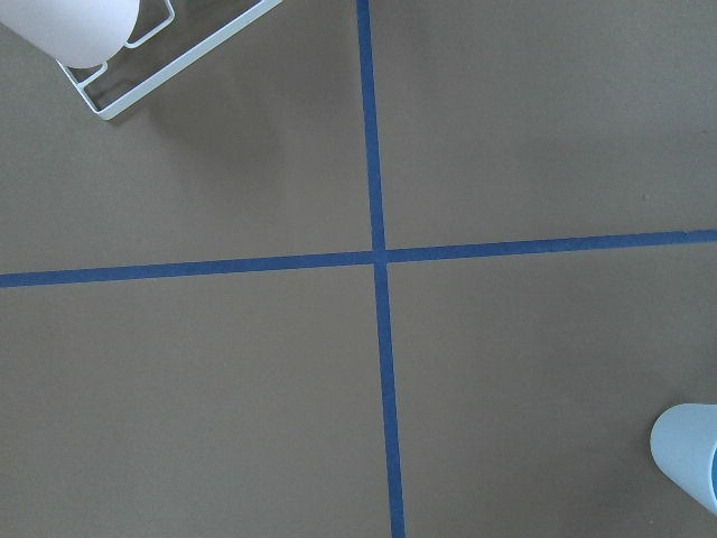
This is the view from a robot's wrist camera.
Prompt: What is the distance between the camera and point column 622, row 235? A rough figure will do. Answer in a sentence.
Response: Point column 622, row 235 sits about 16 in away.

Prompt: Would you say point column 316, row 223 sits under 20 in away from the camera? (Y/N)
Response: Y

Prompt: Tell which is farther away: point column 385, row 469 or point column 36, row 19. Answer in a sentence.
Response: Point column 385, row 469 is deeper.

Prompt: What depth does the camera see point column 476, row 359 at? A rough figure will do. Tell me briefly.
Response: 15 in.

Prompt: I need to know if point column 671, row 374 is closer than 8 in to the camera. (Y/N)
Response: N

Prompt: In this picture, how far from the camera is point column 261, row 242? A rough figure will do. Tell me briefly.
Response: Somewhere near 16 in.

Prompt: Based on this photo, what's the distance between point column 385, row 469 and point column 261, row 242? A rough figure will do. Tell me briefly.
Response: About 8 in.

